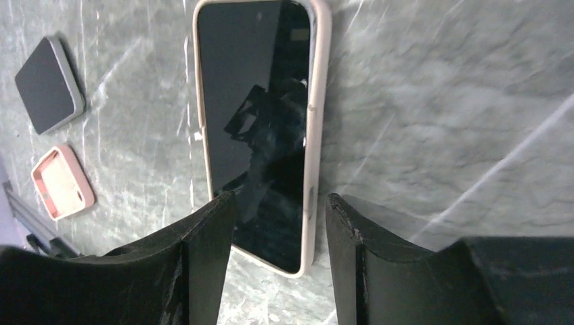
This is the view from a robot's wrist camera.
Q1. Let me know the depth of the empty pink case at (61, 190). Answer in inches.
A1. 14.9 in

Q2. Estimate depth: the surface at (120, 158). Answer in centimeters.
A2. 27.0 cm

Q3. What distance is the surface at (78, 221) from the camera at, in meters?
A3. 0.390 m

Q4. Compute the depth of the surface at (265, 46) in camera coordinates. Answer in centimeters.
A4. 13.4 cm

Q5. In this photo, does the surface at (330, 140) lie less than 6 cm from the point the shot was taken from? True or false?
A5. False

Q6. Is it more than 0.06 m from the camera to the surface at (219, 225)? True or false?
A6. True

